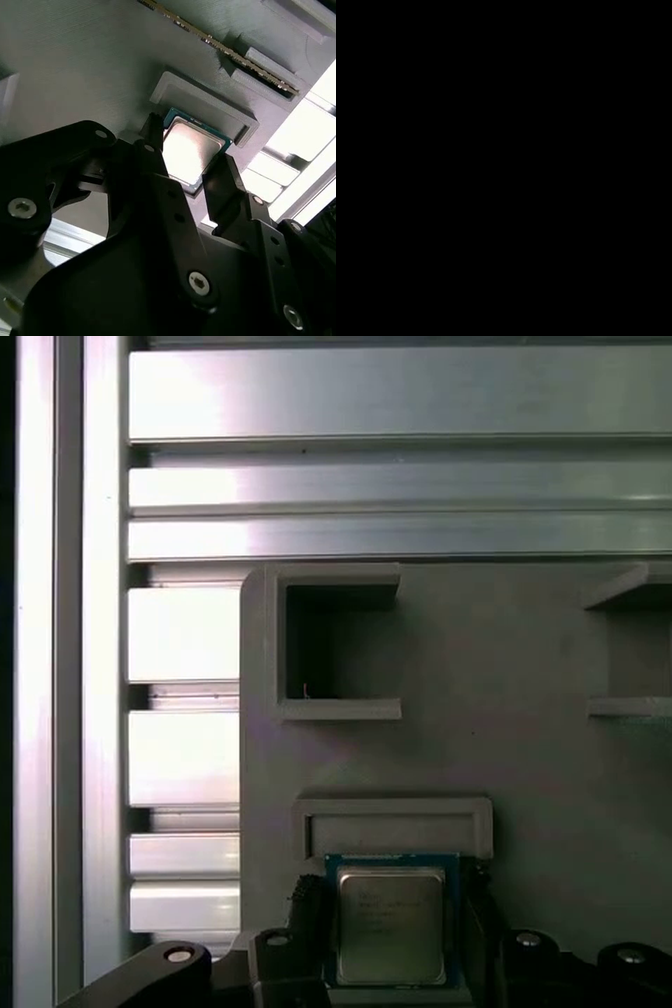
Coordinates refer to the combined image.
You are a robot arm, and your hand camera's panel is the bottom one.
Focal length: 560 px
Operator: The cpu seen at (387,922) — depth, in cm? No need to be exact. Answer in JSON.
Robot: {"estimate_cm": 15}
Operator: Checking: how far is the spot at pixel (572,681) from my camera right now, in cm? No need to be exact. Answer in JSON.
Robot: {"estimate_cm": 17}
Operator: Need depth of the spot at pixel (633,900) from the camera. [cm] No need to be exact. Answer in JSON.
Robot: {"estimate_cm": 17}
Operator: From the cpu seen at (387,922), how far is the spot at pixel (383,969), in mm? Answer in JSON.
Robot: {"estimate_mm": 13}
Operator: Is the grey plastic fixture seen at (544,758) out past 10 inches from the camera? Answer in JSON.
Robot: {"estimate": false}
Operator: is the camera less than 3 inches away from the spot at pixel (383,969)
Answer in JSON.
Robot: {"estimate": false}
